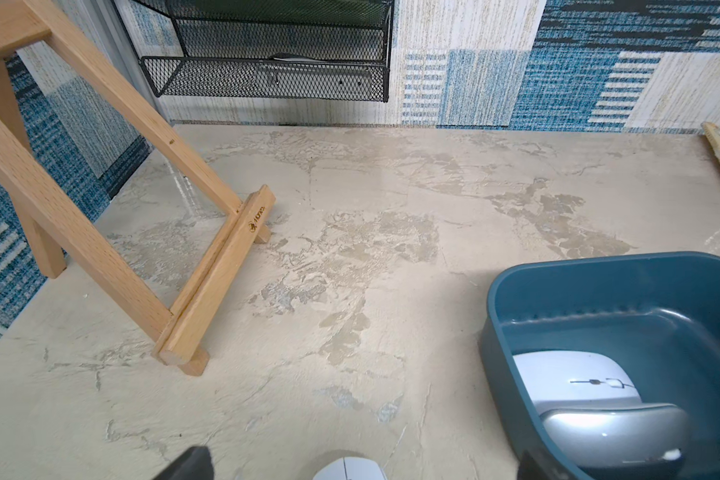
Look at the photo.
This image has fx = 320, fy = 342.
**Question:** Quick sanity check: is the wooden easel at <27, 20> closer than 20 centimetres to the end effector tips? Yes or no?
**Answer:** no

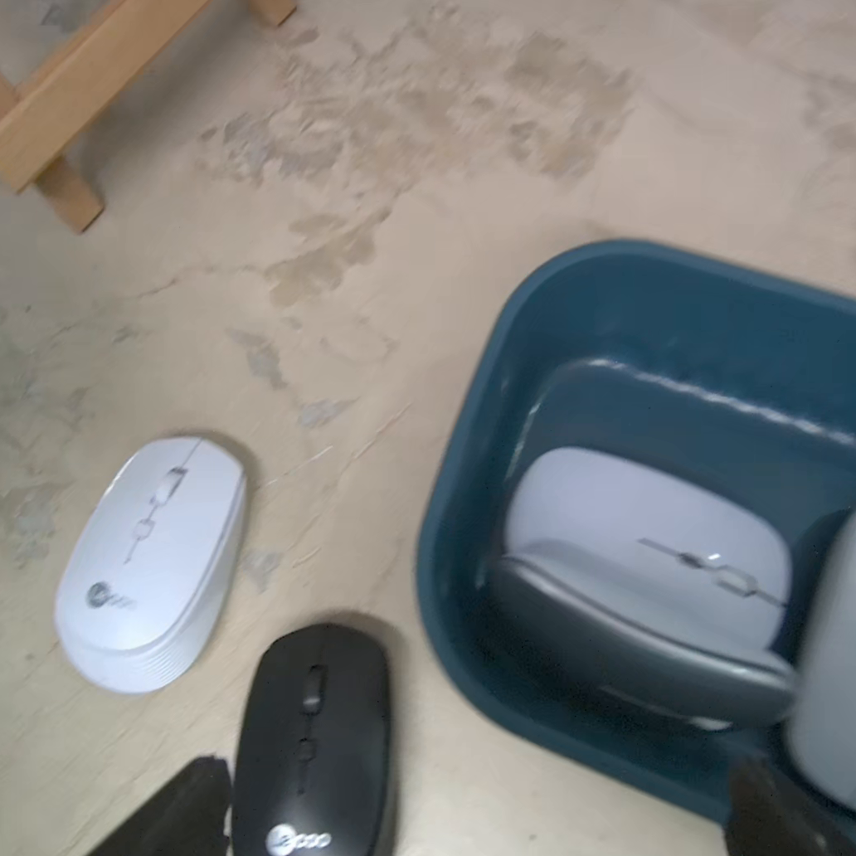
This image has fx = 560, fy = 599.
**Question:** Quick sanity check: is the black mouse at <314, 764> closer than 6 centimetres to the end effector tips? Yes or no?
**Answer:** no

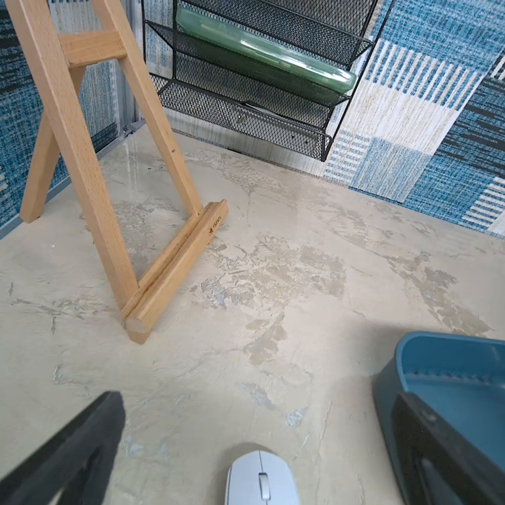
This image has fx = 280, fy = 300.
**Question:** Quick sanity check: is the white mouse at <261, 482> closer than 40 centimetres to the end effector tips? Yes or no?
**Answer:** yes

